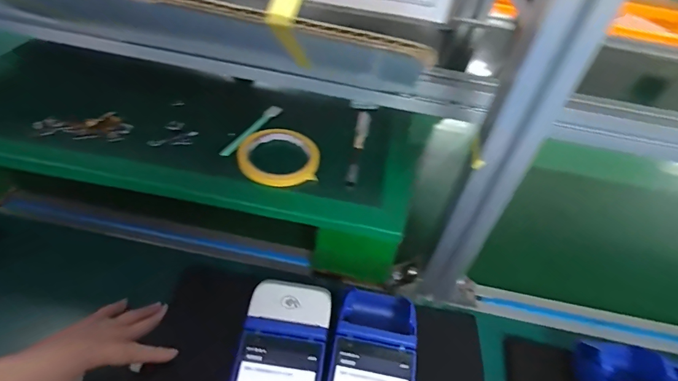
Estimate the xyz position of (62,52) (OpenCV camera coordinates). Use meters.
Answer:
(-0.353, -0.176, 0.519)

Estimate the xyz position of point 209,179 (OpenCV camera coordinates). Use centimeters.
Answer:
(-15.0, -1.3, 46.9)

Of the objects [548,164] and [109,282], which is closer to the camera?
[109,282]

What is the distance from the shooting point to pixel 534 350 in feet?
1.445

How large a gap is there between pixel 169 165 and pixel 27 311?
22.3cm

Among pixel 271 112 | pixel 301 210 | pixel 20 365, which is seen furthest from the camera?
pixel 271 112

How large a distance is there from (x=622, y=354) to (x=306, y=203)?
1.259 ft

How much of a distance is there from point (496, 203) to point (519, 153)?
0.060 m

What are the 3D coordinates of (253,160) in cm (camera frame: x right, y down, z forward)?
(-10.0, -3.5, 47.4)

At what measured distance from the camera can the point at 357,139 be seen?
0.520 meters

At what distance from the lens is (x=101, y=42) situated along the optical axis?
1.604 feet

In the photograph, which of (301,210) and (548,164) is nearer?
(301,210)

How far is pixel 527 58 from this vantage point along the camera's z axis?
276 millimetres

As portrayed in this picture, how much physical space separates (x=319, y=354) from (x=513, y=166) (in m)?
0.243

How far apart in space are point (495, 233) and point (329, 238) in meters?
0.456

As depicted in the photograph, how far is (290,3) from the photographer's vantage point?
163 millimetres

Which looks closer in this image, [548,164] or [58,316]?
[58,316]

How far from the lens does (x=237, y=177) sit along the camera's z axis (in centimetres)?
47.2

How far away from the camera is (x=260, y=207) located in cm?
44.4

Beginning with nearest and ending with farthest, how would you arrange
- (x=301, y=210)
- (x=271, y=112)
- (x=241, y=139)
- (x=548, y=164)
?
(x=301, y=210)
(x=241, y=139)
(x=271, y=112)
(x=548, y=164)

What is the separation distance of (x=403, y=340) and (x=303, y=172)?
0.210 m

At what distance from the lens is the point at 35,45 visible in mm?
523

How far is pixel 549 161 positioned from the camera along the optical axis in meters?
0.763
